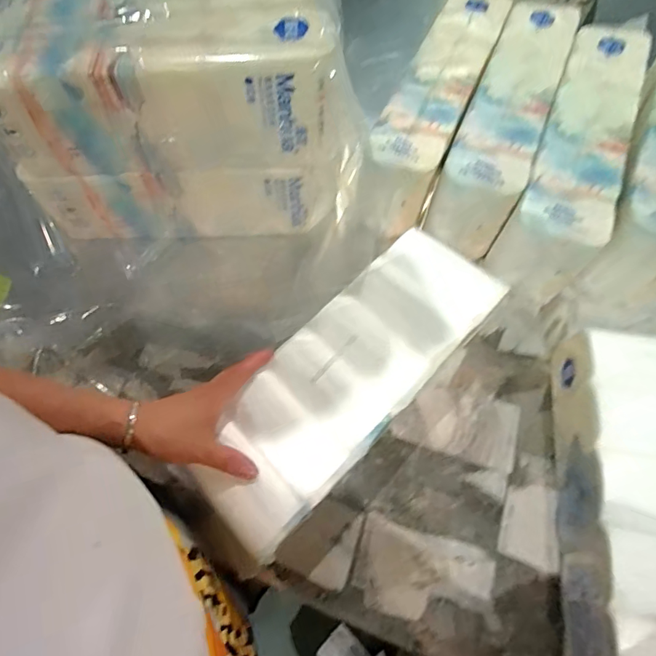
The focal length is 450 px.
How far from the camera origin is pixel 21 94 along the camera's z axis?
1.312ft

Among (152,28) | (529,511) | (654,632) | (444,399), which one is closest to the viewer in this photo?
(654,632)

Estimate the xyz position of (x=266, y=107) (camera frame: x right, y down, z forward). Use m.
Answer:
(-0.066, -0.234, 0.458)

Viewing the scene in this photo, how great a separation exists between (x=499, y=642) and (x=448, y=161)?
19.49 inches

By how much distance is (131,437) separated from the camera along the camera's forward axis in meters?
0.373

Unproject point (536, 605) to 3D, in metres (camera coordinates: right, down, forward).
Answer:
(0.194, 0.261, 0.470)

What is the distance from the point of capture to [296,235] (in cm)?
63.6

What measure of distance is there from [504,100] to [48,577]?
657 mm

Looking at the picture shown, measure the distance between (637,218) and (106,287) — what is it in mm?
627

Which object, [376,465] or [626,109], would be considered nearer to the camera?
[376,465]

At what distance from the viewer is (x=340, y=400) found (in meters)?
0.456

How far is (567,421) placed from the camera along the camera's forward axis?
509 millimetres

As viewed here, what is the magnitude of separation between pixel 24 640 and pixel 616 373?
487mm

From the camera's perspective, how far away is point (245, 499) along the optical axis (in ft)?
1.360

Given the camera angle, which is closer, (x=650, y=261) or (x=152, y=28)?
(x=152, y=28)

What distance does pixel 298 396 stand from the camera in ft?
1.489

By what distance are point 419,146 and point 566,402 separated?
336mm

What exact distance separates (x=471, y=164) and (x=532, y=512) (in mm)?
385

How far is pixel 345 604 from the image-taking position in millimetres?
466

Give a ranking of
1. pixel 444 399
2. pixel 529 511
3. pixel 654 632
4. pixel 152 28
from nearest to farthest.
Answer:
pixel 654 632 → pixel 152 28 → pixel 529 511 → pixel 444 399

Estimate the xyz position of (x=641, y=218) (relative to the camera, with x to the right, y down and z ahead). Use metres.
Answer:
(0.329, -0.118, 0.506)

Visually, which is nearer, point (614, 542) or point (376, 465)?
point (614, 542)

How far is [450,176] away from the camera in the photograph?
0.530 m
